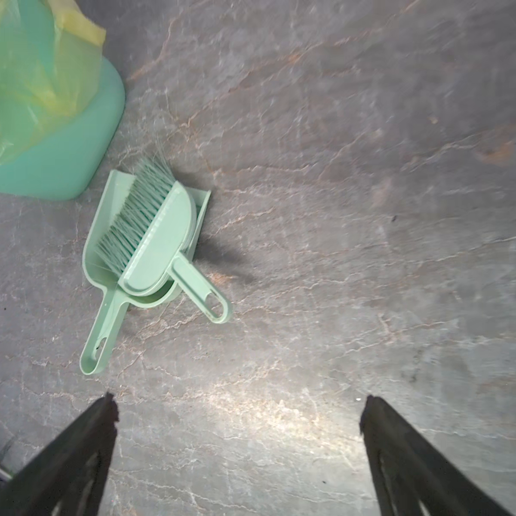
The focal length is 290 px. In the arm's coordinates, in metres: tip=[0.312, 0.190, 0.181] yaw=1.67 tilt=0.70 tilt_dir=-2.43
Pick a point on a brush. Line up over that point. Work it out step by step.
Brush: at (161, 237)
Spot straight below the gripper: (322, 327)
Error right in the picture ≈ -0.155 m
Error up in the picture ≈ 0.079 m
Picture right, in the arm's axes = (cos(yaw), sin(yaw)) = (cos(1.67), sin(1.67)) = (-0.099, 0.995)
Picture up, in the arm's axes = (-sin(yaw), cos(yaw)) = (-0.995, -0.099)
Move = error right × picture right + error up × picture up = -0.155 × (-0.099, 0.995) + 0.079 × (-0.995, -0.099) = (-0.063, -0.162) m
Target = tip + move = (0.312, 0.190) + (-0.063, -0.162) = (0.249, 0.028) m
Distance to move = √((-0.063)² + (-0.162)²) = 0.174 m
Lined up to begin with (within 0.02 m)? 0.174 ≥ 0.02, so no
